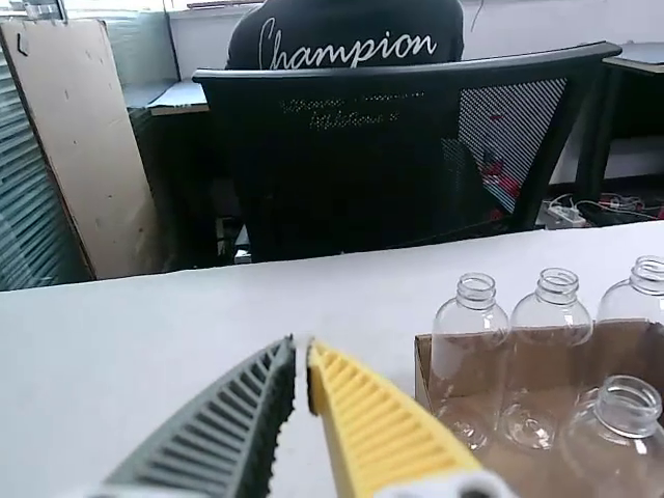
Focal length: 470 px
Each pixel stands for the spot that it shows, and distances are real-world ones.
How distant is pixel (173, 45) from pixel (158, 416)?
Roughly 198.3 cm
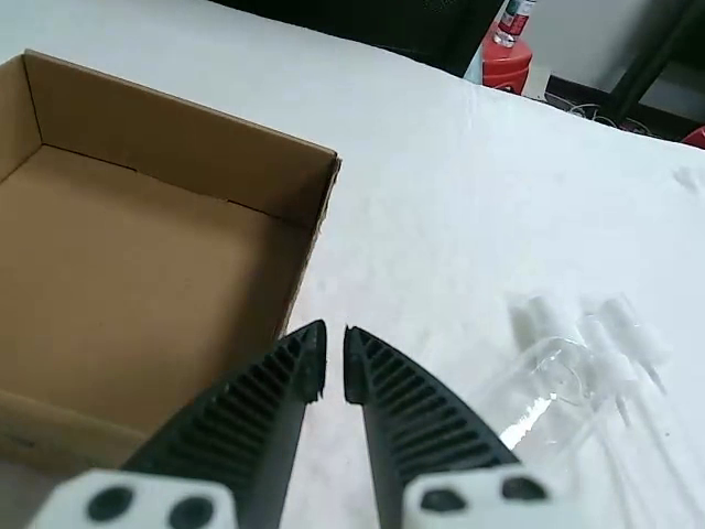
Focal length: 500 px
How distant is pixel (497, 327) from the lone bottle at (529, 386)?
Roughly 3.5 cm
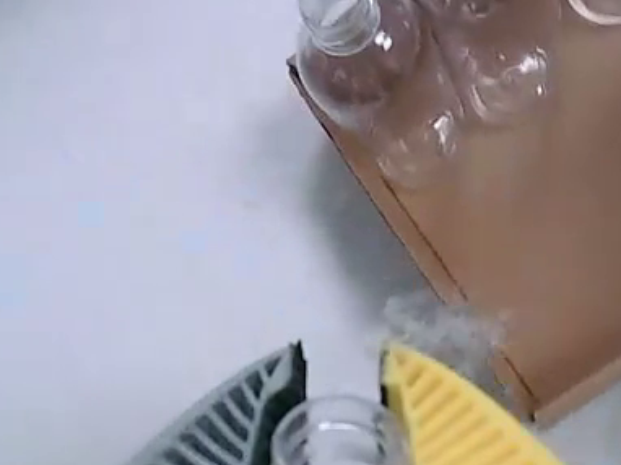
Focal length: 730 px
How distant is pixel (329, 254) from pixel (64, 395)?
Roughly 13.3 cm
